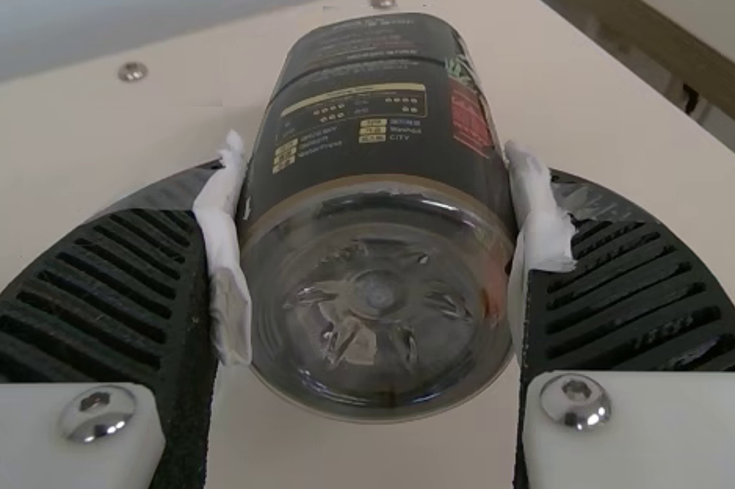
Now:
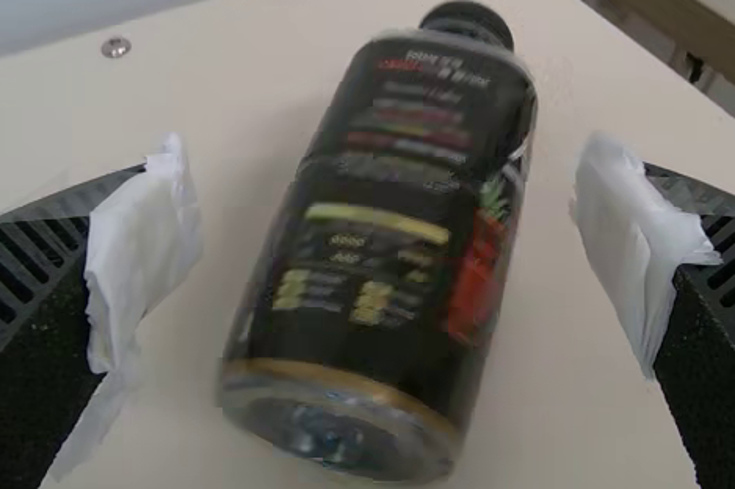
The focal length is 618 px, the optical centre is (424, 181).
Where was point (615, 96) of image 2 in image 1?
[611, 125]
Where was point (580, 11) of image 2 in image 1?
[580, 43]
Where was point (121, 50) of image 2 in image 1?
[137, 75]
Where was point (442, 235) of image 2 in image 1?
moved
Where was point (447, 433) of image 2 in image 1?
moved
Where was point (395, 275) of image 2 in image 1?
moved
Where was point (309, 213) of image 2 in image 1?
moved
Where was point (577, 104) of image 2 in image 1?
[575, 132]
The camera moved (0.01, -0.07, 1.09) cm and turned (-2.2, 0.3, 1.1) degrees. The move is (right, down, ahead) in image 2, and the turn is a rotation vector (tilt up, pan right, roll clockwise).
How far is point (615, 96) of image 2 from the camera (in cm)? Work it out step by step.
In image 1: (611, 125)
Lens distortion: small
With the camera's turn undone = (611, 125) rotated by (2.2, -0.3, -1.1) degrees = (607, 98)
Disparity in x = 607 - 615 = -8 px, too small to triangulate
Depth by eye ~ 27.5 cm
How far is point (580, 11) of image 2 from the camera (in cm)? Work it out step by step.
In image 1: (580, 43)
Lens distortion: small
With the camera's turn undone = (580, 43) rotated by (2.2, -0.3, -1.1) degrees = (575, 15)
Disparity in x = 575 - 580 = -5 px, too small to triangulate
Depth by eye ~ 31.5 cm
